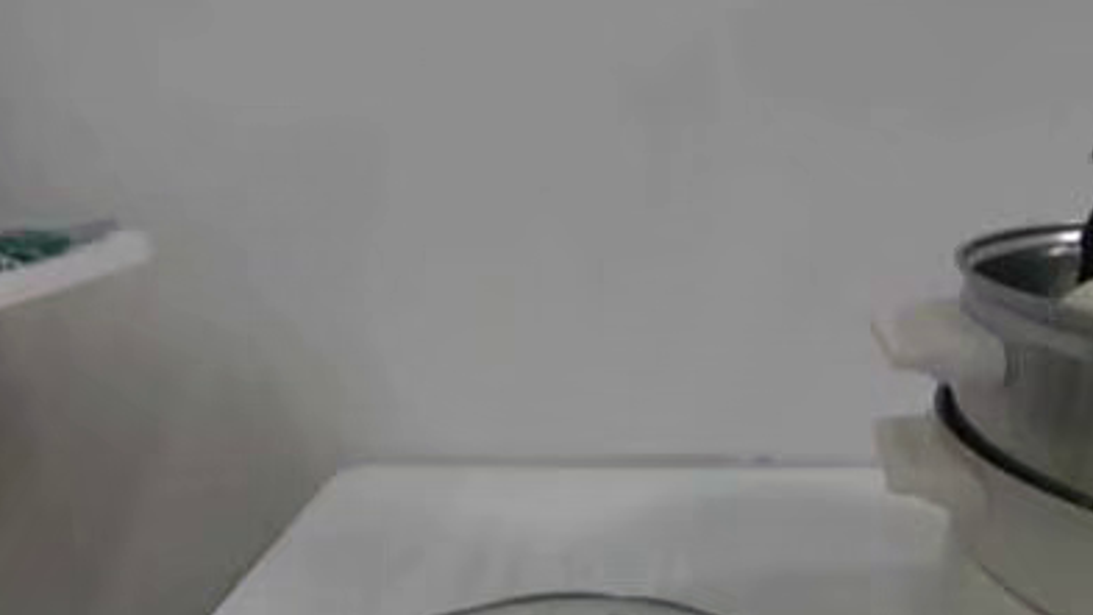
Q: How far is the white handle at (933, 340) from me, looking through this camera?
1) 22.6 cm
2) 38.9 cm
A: 2)
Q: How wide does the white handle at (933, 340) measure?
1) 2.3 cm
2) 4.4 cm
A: 2)
